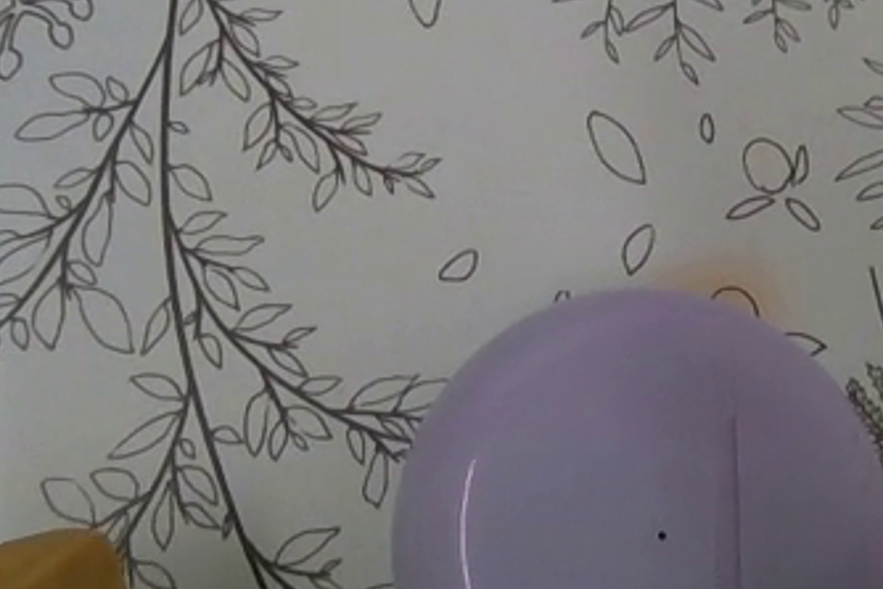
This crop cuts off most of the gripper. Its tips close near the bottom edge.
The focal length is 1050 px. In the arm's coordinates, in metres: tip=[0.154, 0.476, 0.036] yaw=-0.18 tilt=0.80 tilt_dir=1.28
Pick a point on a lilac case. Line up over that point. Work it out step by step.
Lilac case: pixel (643, 550)
Where the gripper would land: (601, 582)
Error right in the image: about 0.004 m
Error up in the image: about 0.003 m
Image right, in the arm's axes = (cos(yaw), sin(yaw)) = (cos(-0.18), sin(-0.18)) = (0.984, -0.179)
Image up, in the arm's axes = (-sin(yaw), cos(yaw)) = (0.179, 0.984)
Move = error right * image right + error up * image up = 0.004 * (0.984, -0.179) + 0.003 * (0.179, 0.984) = (0.004, 0.002) m
Goal = tip + move = (0.154, 0.476) + (0.004, 0.002) = (0.158, 0.478) m
Length of the move = sqrt(0.004^2 + 0.002^2) = 0.004 m
Already lined up (within 0.02 m)? 0.004 < 0.02, so yes
